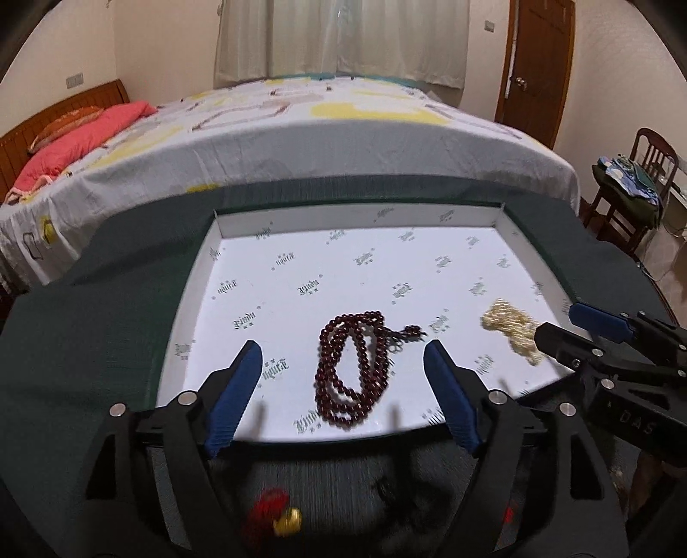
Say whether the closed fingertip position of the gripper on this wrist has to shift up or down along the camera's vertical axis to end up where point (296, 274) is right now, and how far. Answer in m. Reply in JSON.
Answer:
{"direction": "up", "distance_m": 0.037}

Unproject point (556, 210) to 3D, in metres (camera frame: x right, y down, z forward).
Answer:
(0.416, -0.132, 0.383)

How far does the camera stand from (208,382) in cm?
8.0

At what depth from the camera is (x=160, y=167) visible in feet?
1.200

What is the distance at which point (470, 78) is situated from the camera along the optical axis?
1352 millimetres

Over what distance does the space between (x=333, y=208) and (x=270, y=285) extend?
0.099m

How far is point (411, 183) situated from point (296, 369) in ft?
1.061

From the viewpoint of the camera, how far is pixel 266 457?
125mm

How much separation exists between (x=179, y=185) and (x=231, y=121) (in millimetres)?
184

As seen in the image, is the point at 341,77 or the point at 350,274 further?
the point at 341,77

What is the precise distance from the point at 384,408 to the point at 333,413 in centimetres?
3.1

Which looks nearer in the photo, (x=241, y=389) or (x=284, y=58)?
(x=241, y=389)

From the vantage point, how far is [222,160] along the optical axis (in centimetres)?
37.9

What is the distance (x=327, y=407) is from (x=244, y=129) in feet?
1.384

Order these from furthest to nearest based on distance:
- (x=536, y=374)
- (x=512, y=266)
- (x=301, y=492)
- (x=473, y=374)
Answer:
(x=512, y=266)
(x=536, y=374)
(x=301, y=492)
(x=473, y=374)

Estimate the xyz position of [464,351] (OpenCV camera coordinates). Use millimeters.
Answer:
(89, 55, 177)

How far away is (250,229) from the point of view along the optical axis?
260mm

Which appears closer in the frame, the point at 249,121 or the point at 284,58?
the point at 249,121

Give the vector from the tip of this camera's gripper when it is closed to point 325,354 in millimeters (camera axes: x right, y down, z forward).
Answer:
(-11, 15, 35)

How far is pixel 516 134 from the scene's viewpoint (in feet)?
1.663

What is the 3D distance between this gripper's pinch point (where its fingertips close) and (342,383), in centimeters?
3.9

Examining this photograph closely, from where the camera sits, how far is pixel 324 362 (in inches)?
6.34

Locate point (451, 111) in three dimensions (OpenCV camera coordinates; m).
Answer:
(0.291, -0.448, 0.569)

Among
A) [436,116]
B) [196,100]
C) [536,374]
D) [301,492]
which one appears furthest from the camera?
[196,100]

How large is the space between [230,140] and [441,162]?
358 mm

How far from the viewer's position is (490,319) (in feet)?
0.615

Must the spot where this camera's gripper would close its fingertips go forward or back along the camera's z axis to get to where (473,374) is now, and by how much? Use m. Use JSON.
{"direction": "back", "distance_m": 0.045}
